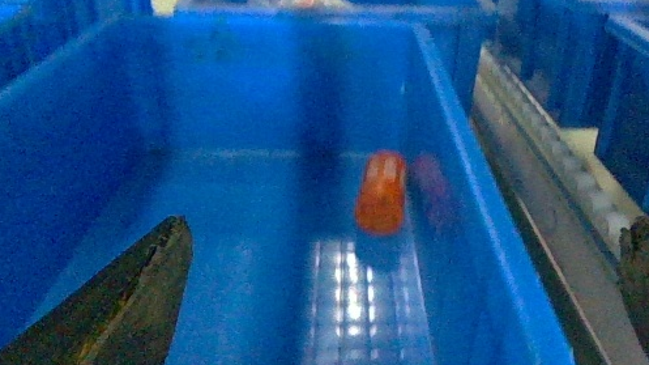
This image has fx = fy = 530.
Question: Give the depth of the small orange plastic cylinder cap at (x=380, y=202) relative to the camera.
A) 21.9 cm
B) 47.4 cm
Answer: B

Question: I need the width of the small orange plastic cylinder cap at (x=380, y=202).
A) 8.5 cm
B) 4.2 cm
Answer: B

